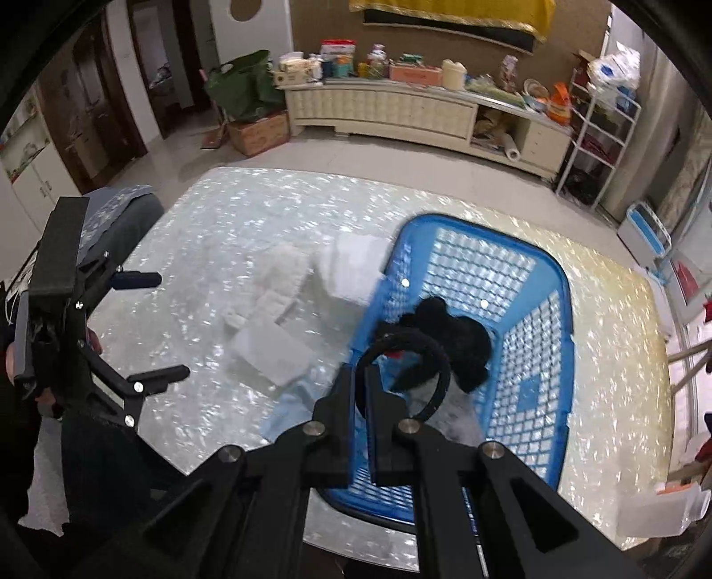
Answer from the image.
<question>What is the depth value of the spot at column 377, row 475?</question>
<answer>6.6 cm</answer>
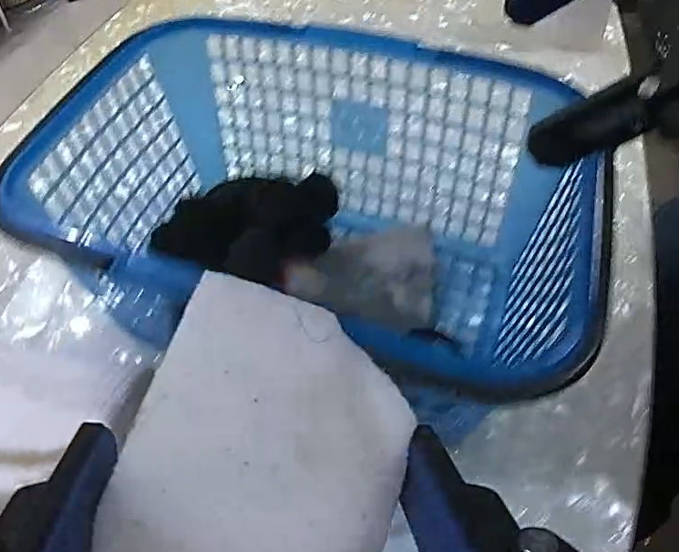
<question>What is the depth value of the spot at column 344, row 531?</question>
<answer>10.8 cm</answer>
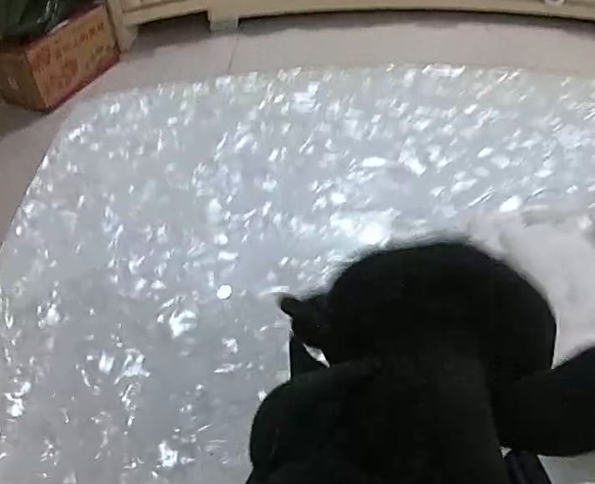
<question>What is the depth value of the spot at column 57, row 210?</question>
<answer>37.9 cm</answer>
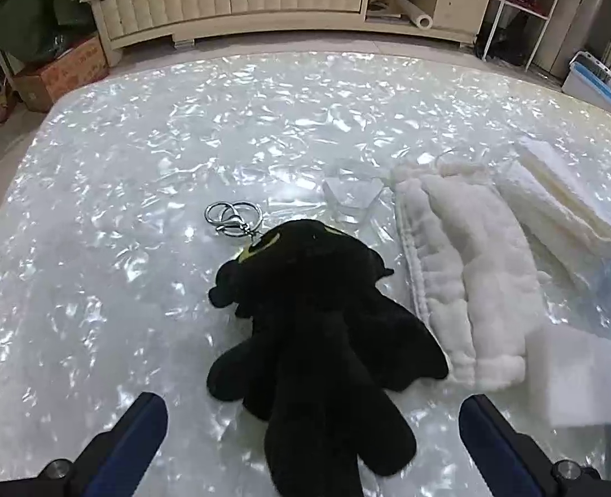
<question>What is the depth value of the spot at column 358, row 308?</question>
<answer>14.8 cm</answer>
